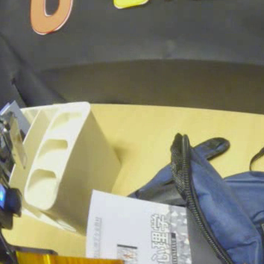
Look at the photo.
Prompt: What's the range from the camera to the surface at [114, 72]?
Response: 30.1 inches

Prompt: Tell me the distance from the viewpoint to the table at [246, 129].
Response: 22.3 inches

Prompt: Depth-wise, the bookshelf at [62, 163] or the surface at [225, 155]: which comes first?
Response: the bookshelf at [62, 163]

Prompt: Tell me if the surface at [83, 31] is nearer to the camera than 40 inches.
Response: yes

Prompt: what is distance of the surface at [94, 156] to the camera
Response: 21.1 inches

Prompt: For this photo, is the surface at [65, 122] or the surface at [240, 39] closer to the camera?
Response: the surface at [240, 39]

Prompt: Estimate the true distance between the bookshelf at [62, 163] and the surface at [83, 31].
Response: 18.9 inches

